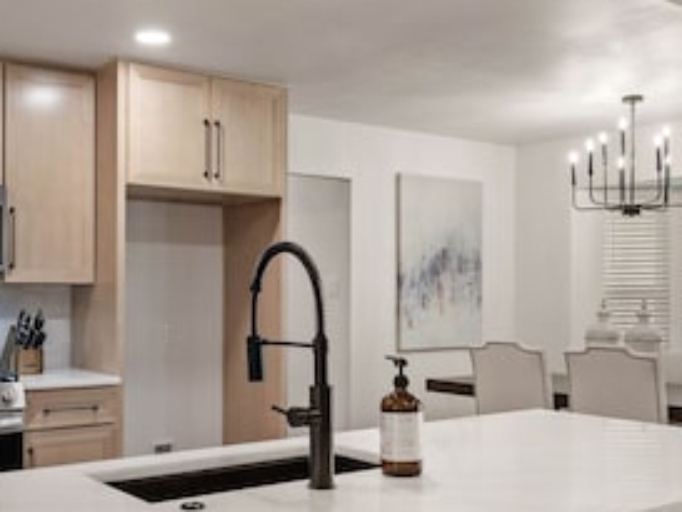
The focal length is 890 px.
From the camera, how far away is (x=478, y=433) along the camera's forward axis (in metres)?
2.41

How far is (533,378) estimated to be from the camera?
13.8 ft

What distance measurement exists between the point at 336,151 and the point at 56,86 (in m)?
1.88

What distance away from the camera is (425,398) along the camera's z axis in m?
5.84

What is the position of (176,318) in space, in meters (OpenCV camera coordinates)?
(-0.88, 0.33, 4.67)

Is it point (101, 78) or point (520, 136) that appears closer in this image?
point (101, 78)

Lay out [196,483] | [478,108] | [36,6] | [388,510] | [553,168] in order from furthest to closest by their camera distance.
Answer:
1. [553,168]
2. [478,108]
3. [36,6]
4. [196,483]
5. [388,510]

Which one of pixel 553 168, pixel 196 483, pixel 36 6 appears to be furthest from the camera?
pixel 553 168

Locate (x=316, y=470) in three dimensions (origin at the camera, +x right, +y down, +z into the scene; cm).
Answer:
(-5, 42, 174)

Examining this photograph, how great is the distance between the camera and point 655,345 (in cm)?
443

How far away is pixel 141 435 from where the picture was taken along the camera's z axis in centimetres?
454

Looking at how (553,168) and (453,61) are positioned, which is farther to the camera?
(553,168)

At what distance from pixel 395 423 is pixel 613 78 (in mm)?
3036

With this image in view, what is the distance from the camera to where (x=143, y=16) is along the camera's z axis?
11.0ft

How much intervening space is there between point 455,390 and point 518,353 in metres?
0.59

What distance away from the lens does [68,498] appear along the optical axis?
1.61 m

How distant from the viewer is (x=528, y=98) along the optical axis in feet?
15.7

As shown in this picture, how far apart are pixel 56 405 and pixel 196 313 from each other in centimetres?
124

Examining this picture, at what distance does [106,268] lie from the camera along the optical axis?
396 cm

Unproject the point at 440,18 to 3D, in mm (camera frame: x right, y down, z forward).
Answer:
(374, -894, 3437)

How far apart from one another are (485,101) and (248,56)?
5.00 feet

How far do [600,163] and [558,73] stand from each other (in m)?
1.75

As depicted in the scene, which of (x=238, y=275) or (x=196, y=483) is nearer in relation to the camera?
(x=196, y=483)
